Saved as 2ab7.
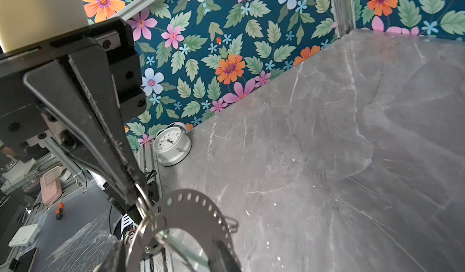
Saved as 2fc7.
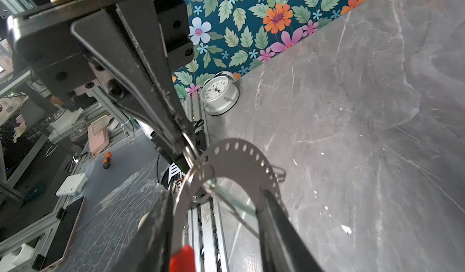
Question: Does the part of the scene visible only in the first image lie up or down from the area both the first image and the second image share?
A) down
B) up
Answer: B

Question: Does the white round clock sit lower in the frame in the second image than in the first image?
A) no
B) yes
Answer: A

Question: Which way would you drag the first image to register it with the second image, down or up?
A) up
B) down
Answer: A

